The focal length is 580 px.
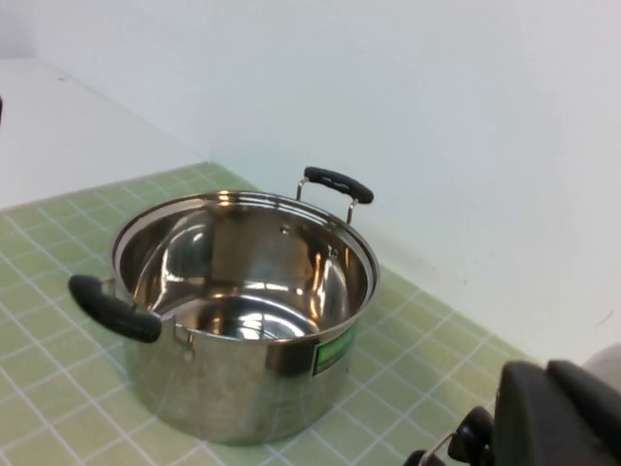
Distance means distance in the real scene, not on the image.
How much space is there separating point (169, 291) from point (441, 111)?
360mm

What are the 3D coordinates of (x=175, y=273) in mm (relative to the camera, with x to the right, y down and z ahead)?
(-134, 25, 600)

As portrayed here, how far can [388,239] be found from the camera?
77.8cm

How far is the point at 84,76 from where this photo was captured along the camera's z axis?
1.198 m

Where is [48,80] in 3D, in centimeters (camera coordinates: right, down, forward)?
(-52.6, -34.5, 120.3)

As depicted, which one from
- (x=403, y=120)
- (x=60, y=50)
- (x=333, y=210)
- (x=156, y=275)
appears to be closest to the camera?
(x=156, y=275)

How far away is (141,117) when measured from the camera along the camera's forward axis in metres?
1.103

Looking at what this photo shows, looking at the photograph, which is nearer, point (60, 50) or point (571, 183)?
point (571, 183)

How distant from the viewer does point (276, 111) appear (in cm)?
84.6

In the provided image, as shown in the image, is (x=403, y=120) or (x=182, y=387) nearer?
(x=182, y=387)

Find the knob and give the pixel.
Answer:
[473, 431]

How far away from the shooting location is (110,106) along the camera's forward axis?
1133 mm

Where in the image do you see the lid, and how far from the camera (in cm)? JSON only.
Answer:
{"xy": [605, 365], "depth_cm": 62.0}

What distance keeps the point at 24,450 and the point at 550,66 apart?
0.571 meters

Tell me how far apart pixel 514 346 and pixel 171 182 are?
0.543 meters

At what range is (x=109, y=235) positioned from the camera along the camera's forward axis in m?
0.746

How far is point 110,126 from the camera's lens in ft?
3.437

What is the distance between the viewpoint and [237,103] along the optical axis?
898 millimetres

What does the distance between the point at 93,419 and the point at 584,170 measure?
50.7 centimetres
